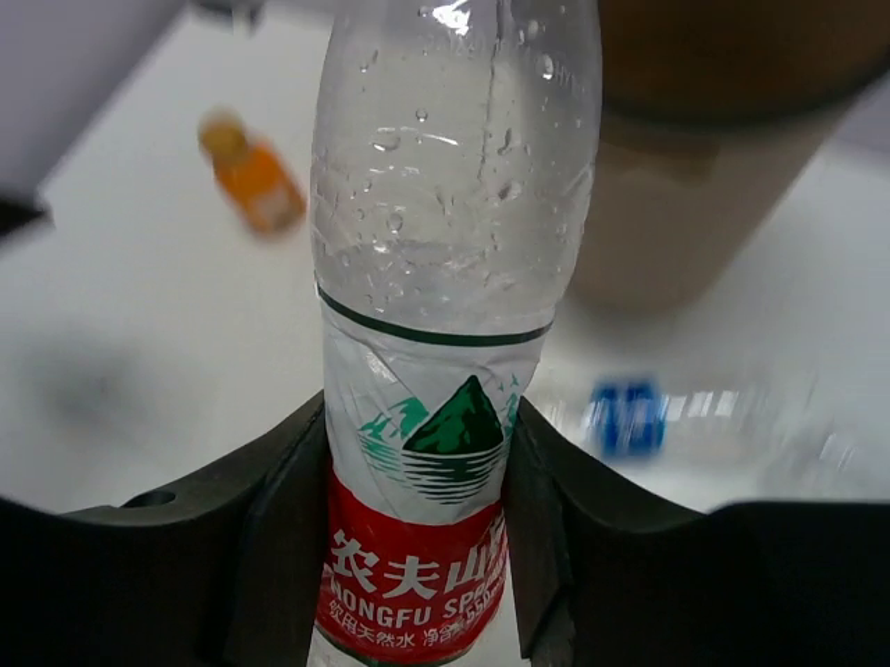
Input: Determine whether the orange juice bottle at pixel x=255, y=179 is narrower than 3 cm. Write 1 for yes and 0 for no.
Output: 0
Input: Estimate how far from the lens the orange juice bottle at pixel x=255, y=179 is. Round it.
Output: Roughly 19 in from the viewpoint.
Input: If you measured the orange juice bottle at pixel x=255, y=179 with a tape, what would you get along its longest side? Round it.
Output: My estimate is 5 in.
